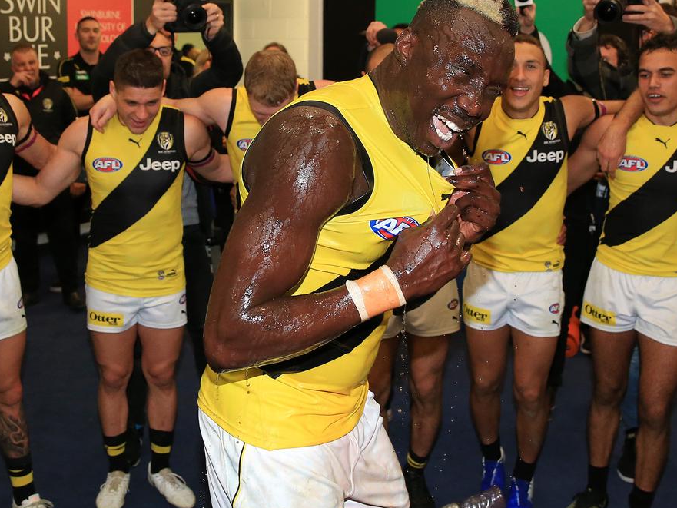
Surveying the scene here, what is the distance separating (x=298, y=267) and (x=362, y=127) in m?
0.37

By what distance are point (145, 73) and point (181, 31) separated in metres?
0.72

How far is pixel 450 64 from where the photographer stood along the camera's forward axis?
195 centimetres

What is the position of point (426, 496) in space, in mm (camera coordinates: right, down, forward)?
(393, 1086, 4035)

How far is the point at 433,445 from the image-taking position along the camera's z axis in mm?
4122

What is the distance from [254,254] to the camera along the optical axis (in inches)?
69.3

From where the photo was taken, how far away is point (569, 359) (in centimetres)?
601

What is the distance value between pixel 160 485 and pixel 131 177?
1387 mm

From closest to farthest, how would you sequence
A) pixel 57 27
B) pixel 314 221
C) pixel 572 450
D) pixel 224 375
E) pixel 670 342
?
pixel 314 221 < pixel 224 375 < pixel 670 342 < pixel 572 450 < pixel 57 27

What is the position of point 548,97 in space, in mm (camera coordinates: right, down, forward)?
(1021, -764, 4341)

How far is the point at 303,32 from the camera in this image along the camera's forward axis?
935 cm

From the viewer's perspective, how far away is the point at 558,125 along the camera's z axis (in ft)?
13.0

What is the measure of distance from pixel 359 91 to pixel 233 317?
62 cm

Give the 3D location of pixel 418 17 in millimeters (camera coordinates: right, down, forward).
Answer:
(182, -540, 2049)

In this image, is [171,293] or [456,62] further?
[171,293]

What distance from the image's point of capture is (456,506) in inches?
117

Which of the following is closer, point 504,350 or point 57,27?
point 504,350

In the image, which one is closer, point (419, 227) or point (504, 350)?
point (419, 227)

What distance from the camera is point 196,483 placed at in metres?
4.24

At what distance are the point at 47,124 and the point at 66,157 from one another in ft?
10.4

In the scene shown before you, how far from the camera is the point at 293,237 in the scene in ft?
5.78

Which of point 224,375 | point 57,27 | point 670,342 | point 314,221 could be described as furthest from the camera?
point 57,27

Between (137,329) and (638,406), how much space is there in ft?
7.29
